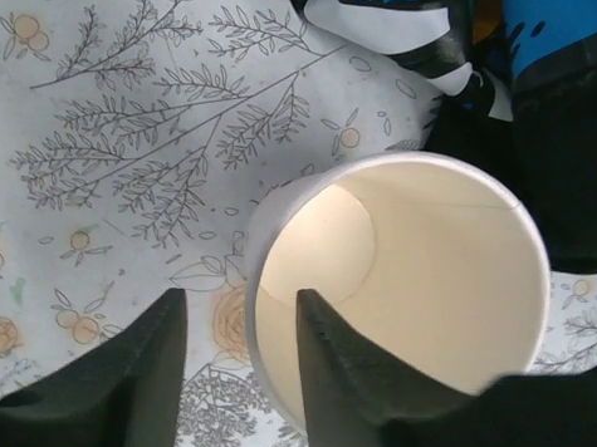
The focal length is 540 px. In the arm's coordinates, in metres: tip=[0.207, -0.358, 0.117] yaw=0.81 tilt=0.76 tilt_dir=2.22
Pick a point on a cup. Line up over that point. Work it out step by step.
Cup: pixel (399, 232)
Going straight down, the gripper lands at: (243, 293)
Gap right in the picture ≈ 0.075 m
Gap up in the picture ≈ 0.007 m
Picture right, in the arm's axes = (cos(yaw), sin(yaw)) = (cos(0.81), sin(0.81)) = (0.689, 0.724)
Picture up, in the arm's axes = (-sin(yaw), cos(yaw)) = (-0.724, 0.689)
Move = gap right × picture right + gap up × picture up = 0.075 × (0.689, 0.724) + 0.007 × (-0.724, 0.689) = (0.047, 0.059) m
New position = tip + move = (0.207, -0.358) + (0.047, 0.059) = (0.254, -0.299) m
Length of the move = √(0.047² + 0.059²) = 0.075 m
Lined up before moving (within 0.02 m)? 0.075 ≥ 0.02, so no
